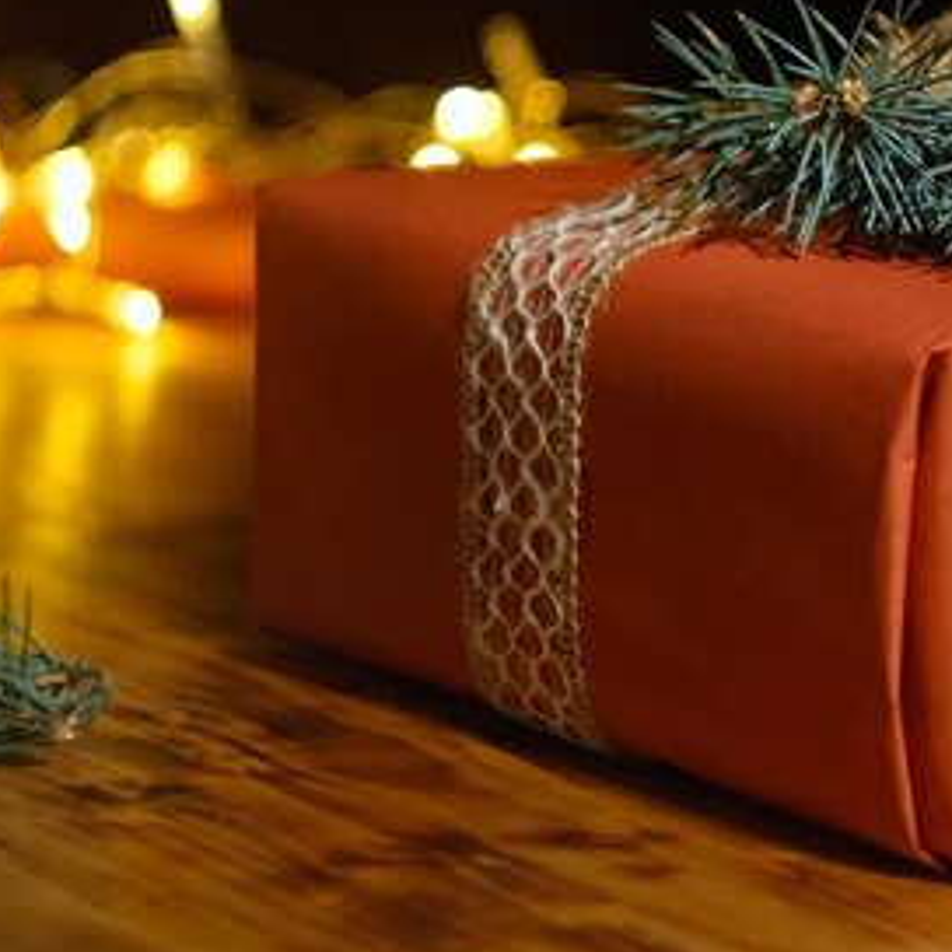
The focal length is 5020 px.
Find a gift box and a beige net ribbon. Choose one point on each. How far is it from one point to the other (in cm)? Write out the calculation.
Gift box: at (894, 512), depth ≈ 88.2 cm
Beige net ribbon: at (533, 449), depth ≈ 95.2 cm
Offset across the image ≈ 7.0 cm
Depth offset = 95.2 − 88.2 = 7.0 cm
Distance = √(offset across the image² + depth offset²) = √(7.0² + 7.0²) = 9.9 cm
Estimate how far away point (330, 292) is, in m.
0.999
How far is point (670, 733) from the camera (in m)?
0.939
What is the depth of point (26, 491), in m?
1.165
